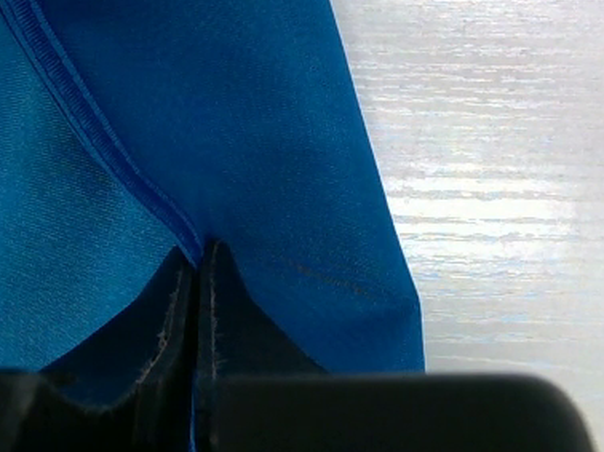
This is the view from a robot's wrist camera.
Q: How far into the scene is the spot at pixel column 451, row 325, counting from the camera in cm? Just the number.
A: 16.4
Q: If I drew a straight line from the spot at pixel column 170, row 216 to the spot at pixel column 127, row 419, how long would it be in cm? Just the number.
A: 10.4
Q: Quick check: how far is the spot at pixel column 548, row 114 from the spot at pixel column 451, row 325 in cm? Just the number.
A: 5.5
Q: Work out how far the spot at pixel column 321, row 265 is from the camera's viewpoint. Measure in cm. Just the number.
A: 14.9
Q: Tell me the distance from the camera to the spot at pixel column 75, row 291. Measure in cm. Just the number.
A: 15.0
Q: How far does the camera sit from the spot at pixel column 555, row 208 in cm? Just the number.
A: 15.5
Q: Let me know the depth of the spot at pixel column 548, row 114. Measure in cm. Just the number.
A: 14.7
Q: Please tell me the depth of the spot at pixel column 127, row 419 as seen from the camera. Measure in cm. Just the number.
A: 4.2
